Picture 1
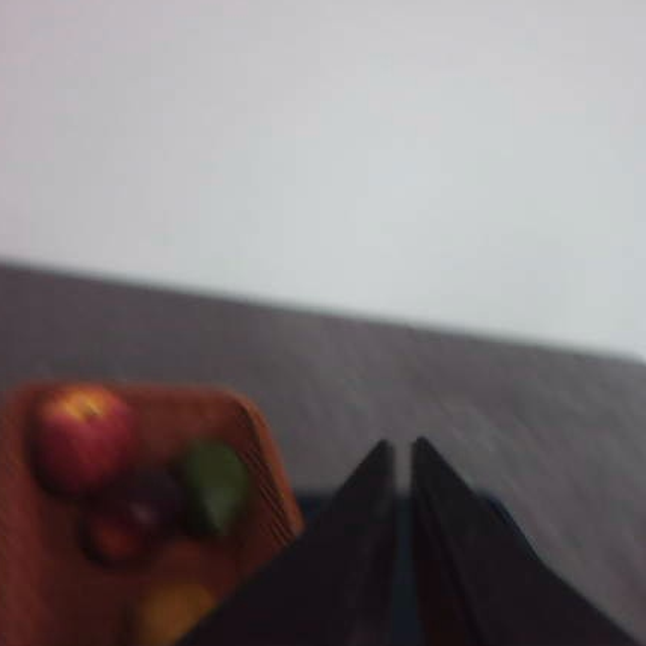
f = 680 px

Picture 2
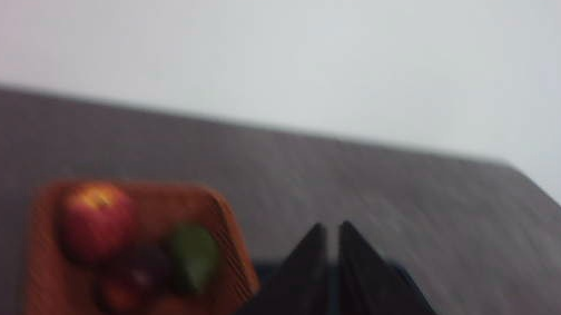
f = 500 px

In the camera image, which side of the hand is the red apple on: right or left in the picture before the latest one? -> left
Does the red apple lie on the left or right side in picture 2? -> left
